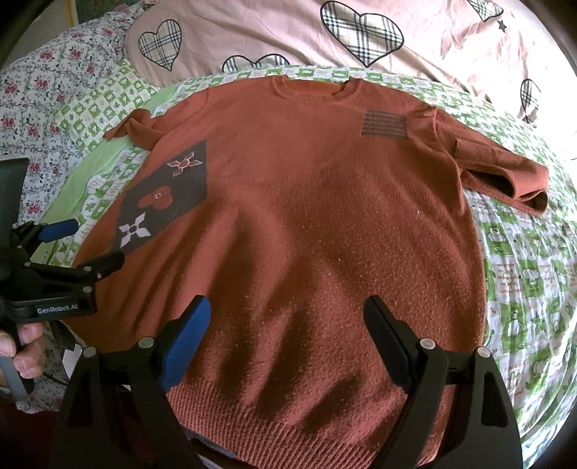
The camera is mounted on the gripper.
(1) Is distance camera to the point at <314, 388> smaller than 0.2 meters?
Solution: Yep
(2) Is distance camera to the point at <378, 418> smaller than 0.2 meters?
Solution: Yep
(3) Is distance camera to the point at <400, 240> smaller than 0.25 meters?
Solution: Yep
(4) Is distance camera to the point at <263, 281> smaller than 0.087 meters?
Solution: Nope
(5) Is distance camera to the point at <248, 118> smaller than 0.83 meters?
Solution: Yep
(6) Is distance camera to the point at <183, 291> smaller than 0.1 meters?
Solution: Nope
